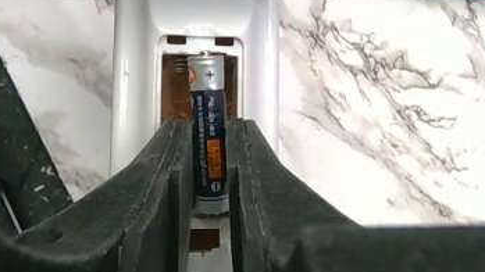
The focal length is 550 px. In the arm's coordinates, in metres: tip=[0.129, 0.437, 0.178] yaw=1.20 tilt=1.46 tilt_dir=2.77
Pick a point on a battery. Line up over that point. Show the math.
Battery: pixel (206, 65)
Going straight down, the gripper lands at: (210, 134)
Error right in the image ≈ -0.001 m
Error up in the image ≈ 0.014 m
Image right, in the arm's axes = (cos(yaw), sin(yaw)) = (cos(1.20), sin(1.20)) = (0.362, 0.932)
Image up, in the arm's axes = (-sin(yaw), cos(yaw)) = (-0.932, 0.362)
Move = error right * image right + error up * image up = -0.001 * (0.362, 0.932) + 0.014 * (-0.932, 0.362) = (-0.013, 0.004) m
New position = tip + move = (0.129, 0.437) + (-0.013, 0.004) = (0.116, 0.441) m
Length of the move = sqrt((-0.013)^2 + 0.004^2) = 0.014 m
Lined up to begin with (within 0.02 m)? 0.014 < 0.02, so yes
